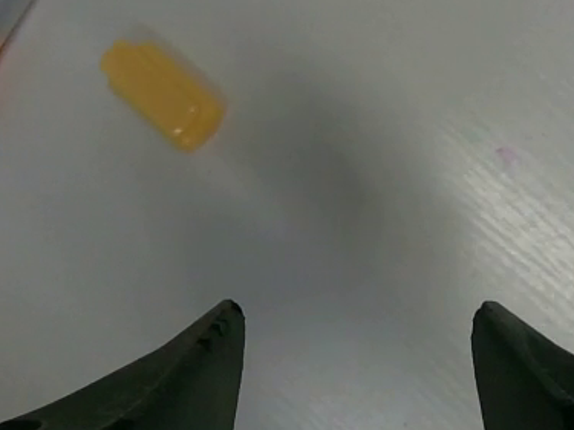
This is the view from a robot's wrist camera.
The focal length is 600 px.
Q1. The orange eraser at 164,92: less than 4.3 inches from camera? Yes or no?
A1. no

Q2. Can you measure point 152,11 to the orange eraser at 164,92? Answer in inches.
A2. around 1.5 inches

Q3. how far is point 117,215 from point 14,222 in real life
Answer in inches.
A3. around 1.7 inches

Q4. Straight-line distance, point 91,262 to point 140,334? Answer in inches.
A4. around 1.4 inches

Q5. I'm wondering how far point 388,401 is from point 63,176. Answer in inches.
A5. around 6.2 inches

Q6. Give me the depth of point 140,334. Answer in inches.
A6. around 9.9 inches

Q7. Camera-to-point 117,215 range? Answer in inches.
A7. around 9.8 inches

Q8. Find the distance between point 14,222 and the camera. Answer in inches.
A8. around 10.1 inches

